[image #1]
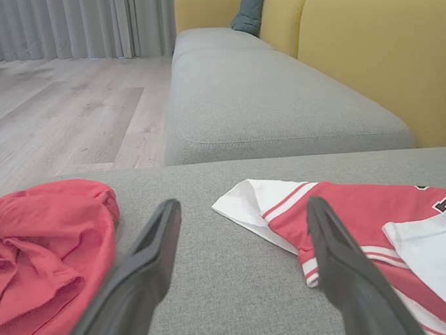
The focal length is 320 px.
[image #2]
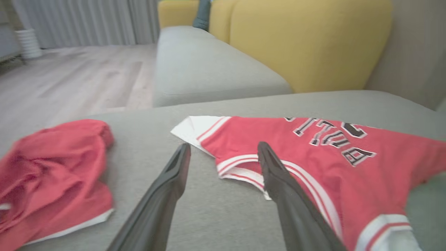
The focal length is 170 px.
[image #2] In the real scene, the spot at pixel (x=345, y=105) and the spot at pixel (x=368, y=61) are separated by 0.38 m, point to point.
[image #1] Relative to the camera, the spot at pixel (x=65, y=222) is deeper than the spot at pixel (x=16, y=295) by 0.05 m.
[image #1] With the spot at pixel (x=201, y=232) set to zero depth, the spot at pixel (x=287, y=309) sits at -0.08 m.
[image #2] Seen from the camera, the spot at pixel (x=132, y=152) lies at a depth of 0.28 m.
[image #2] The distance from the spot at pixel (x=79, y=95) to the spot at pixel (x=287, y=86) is 1.54 m.
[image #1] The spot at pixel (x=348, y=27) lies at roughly 1.09 m from the camera.
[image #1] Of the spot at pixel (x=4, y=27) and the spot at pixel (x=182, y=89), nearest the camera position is the spot at pixel (x=182, y=89).
